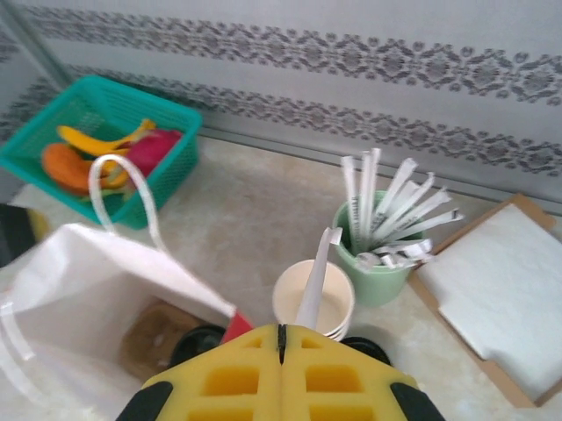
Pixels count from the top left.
Query: Can you tell how far pixel 531,81 is from the camera? Measure in millimetres. Reply in plain English.
Result: Depth: 430 millimeters.
Query: I want the one farther from the camera, pixel 183,228 or pixel 353,81. Reply in plain English.
Result: Pixel 183,228 is the more distant one.
Query: camera to pixel 504,405 distance pls
Measure in millimetres. Reply in plain English.
Result: Pixel 504,405 sits about 431 millimeters away.
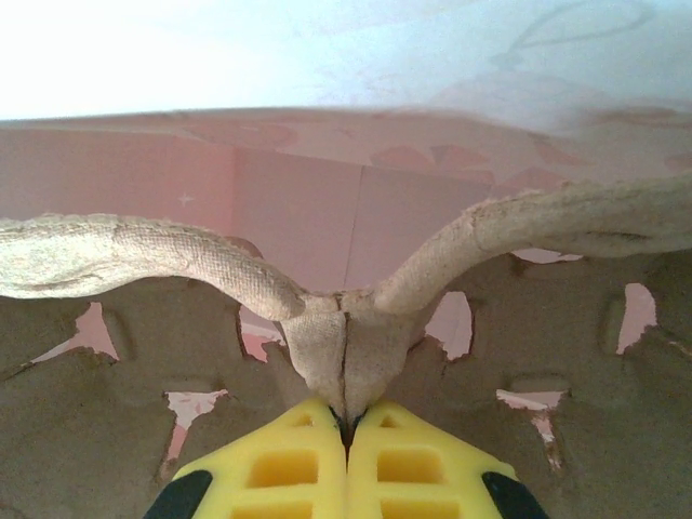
Query: Can you tell how far pixel 294,105 is from the camera? Measure in millimetres. Reply in plain English.
Result: Depth: 216 millimeters.
Query: I want the one farther from the camera, pixel 213,408 or pixel 553,137. Reply in plain English.
Result: Pixel 553,137 is the more distant one.
Query: camera to pixel 636,55 distance pls
Measure in millimetres. Reply in plain English.
Result: Pixel 636,55 sits about 179 millimeters away.
